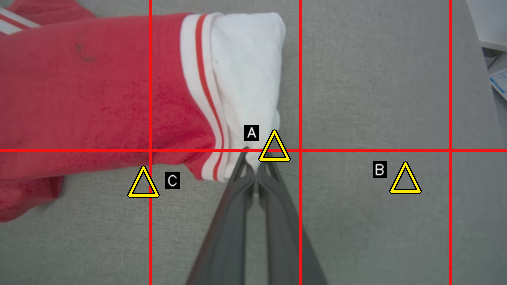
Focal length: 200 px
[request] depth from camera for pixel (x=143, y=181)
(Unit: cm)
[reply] 16.9 centimetres
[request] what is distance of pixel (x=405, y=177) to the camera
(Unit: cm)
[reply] 18.2 centimetres
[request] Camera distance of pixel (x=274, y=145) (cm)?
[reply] 18.0 centimetres
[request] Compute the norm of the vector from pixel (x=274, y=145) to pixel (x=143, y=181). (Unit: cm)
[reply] 12.2 centimetres
